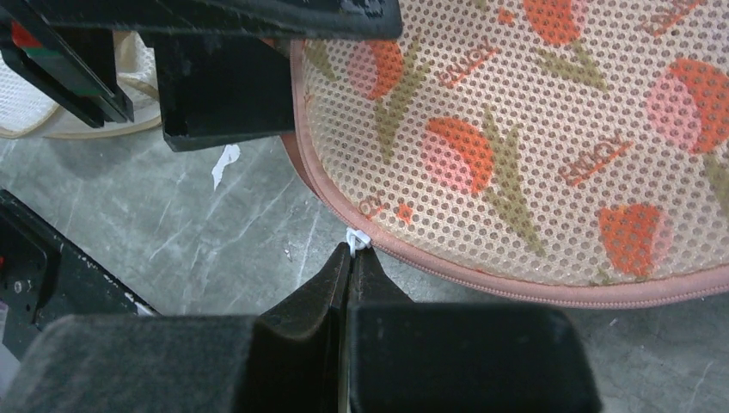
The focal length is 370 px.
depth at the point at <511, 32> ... 5 in
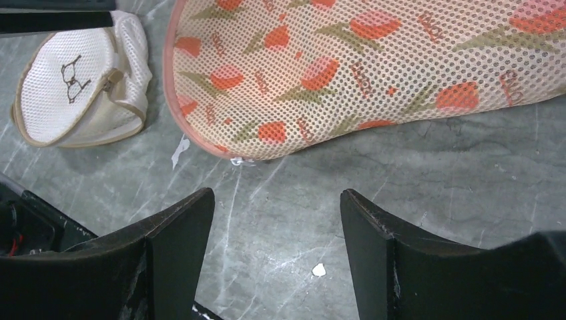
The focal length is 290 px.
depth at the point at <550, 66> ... 5 in
